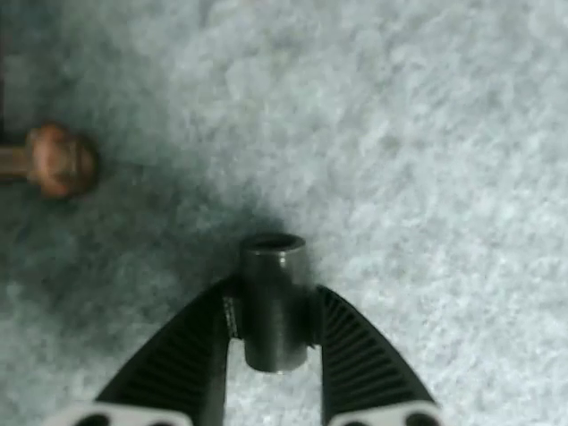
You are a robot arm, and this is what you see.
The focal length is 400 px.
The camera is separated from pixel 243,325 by 12.0 centimetres.
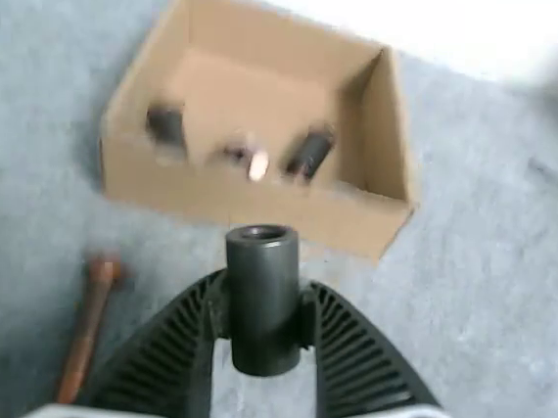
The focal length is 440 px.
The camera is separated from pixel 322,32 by 32.2 centimetres.
